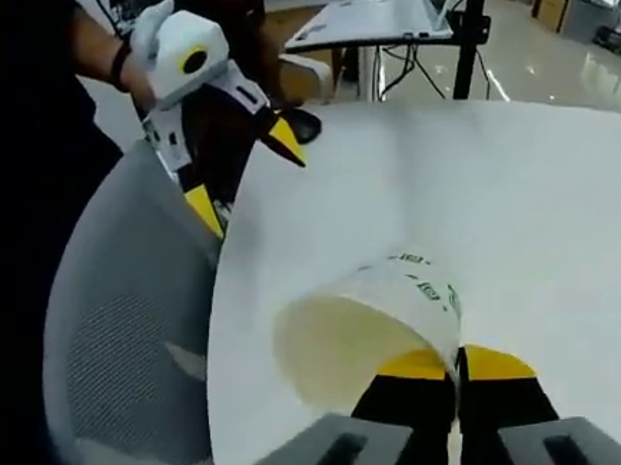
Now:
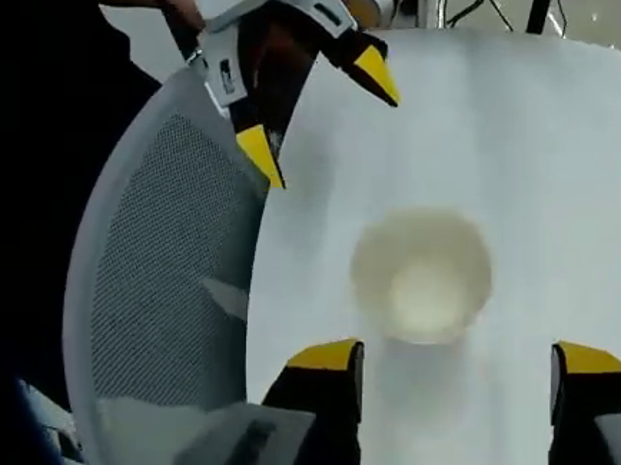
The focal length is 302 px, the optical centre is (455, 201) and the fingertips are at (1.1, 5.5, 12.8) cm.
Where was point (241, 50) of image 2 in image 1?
[184, 125]
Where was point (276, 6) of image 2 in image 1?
[208, 89]
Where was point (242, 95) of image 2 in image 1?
[187, 161]
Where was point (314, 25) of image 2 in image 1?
[236, 103]
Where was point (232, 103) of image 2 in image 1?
[180, 168]
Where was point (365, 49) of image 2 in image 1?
[276, 122]
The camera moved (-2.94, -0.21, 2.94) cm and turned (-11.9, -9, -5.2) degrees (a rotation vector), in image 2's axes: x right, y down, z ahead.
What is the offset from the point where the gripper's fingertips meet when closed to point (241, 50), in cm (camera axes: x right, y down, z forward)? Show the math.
In image 1: (184, 125)
Lens distortion: too large to triangulate
Estimated depth ≈ 15.1 cm
Right of the camera ≈ -14.9 cm
Down from the camera ≈ -10.5 cm
From the fingertips = (right, down, depth) - fingertips = (-14.9, -10.5, 15.1) - (1.1, 5.5, 12.8) = (-16.0, -16.0, 2.3) cm
If I closed now, would that point be between the fingertips? no
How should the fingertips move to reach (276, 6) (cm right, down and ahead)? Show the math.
In image 1: (208, 89)
Lens distortion: too large to triangulate
Estimated depth ≈ 15.7 cm
Right of the camera ≈ -13.0 cm
Down from the camera ≈ -14.2 cm
From the fingertips = (right, down, depth) - fingertips = (-13.0, -14.2, 15.7) - (1.1, 5.5, 12.8) = (-14.1, -19.7, 2.9) cm
If I closed now, would that point be between the fingertips? no
